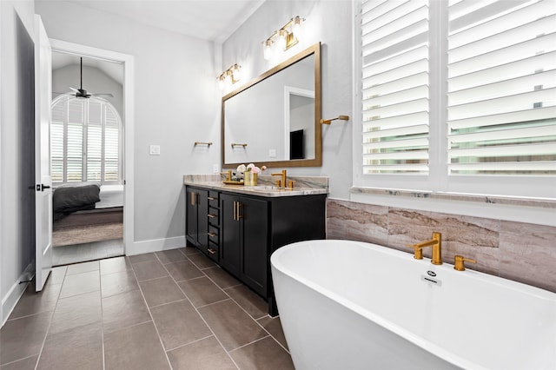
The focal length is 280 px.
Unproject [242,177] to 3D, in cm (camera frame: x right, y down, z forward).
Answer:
(-40, -8, 323)

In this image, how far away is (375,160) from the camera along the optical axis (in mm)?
1903

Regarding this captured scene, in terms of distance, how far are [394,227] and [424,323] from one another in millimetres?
575

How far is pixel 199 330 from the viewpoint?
1735 millimetres

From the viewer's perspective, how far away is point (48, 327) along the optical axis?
1.77 metres

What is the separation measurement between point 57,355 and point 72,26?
10.3ft

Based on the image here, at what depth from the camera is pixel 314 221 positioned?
2164 mm

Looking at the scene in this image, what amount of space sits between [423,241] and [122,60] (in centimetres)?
354

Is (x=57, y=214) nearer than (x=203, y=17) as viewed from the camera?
No

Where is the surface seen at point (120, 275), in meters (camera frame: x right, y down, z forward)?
(-1.48, 0.85, 2.65)

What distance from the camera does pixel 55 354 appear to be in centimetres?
151

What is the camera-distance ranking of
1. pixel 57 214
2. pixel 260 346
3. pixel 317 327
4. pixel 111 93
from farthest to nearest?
pixel 111 93
pixel 57 214
pixel 260 346
pixel 317 327

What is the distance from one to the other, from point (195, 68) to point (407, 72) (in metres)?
2.86

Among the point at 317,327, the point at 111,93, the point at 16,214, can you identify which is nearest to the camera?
the point at 317,327

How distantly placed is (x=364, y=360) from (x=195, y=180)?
314 centimetres

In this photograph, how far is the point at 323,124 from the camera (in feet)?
7.38

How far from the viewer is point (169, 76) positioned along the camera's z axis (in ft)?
11.5

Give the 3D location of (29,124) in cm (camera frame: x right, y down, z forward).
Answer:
(-220, -53, 250)

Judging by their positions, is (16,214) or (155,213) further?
(155,213)

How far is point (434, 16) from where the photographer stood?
1535 millimetres

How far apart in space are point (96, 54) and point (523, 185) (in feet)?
12.7

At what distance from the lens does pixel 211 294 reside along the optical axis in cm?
225

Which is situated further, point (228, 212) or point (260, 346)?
point (228, 212)
